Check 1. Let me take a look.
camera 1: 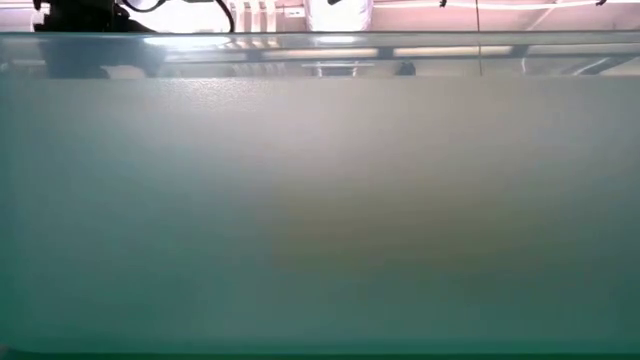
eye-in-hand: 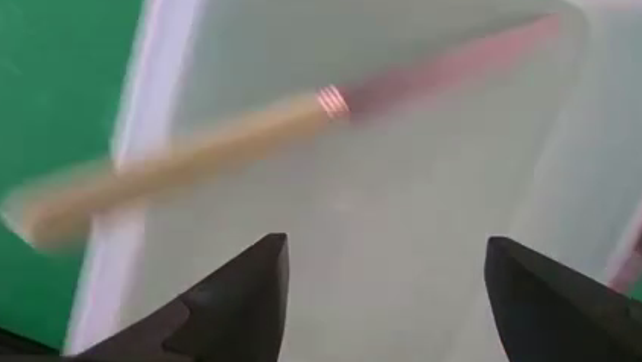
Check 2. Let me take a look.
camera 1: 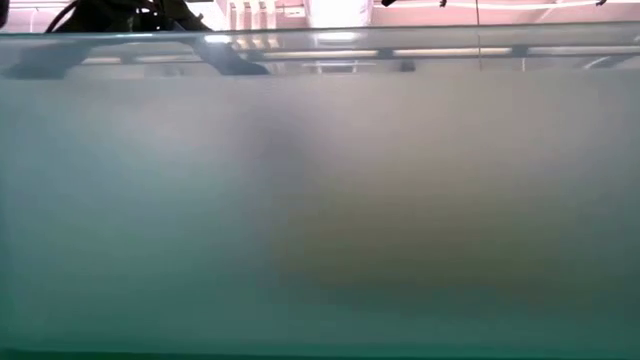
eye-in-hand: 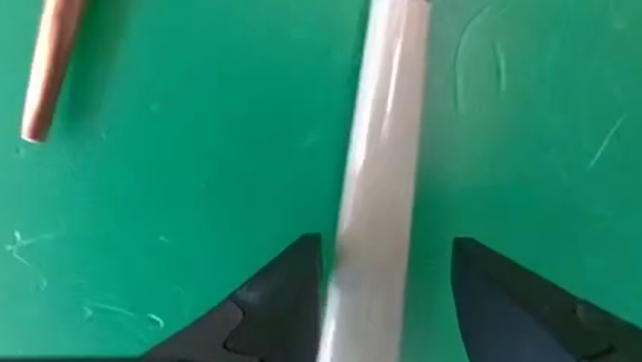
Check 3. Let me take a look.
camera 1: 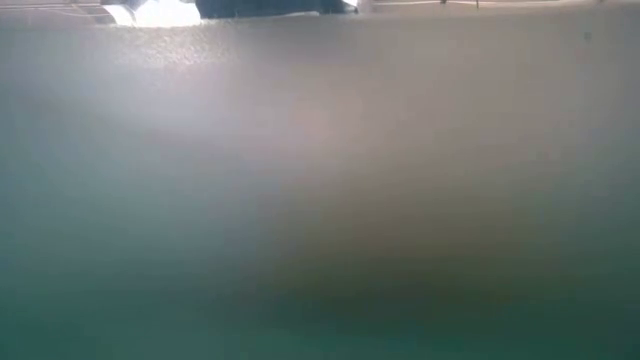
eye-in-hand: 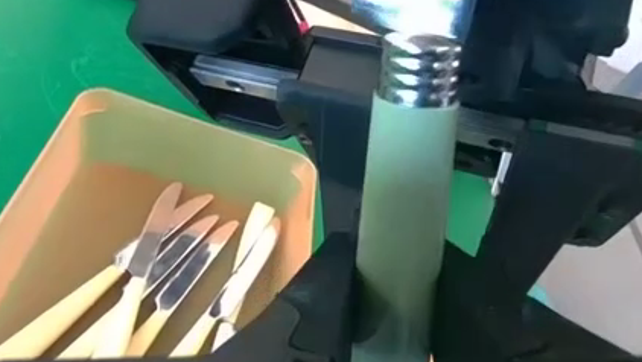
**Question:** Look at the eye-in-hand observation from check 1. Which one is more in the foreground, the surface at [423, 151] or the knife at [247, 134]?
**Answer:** Should be the knife at [247, 134].

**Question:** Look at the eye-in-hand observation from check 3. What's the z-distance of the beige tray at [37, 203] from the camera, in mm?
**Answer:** Somewhere near 325 mm.

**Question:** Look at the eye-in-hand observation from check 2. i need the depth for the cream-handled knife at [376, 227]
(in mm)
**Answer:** Roughly 107 mm.

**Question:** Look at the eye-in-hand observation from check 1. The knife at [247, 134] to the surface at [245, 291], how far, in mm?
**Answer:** I get 92 mm.

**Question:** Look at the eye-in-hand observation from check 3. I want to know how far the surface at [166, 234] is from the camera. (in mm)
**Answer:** Maybe 385 mm.

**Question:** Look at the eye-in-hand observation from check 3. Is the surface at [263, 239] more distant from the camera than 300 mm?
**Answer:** Yep.

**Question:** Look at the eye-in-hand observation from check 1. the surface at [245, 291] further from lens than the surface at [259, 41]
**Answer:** Nope.

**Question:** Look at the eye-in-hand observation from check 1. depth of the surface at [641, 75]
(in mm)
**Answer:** That's 197 mm.

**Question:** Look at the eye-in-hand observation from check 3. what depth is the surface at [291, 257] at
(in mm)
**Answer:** Roughly 390 mm.

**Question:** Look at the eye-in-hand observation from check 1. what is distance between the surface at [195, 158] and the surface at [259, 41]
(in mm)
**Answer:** I get 70 mm.

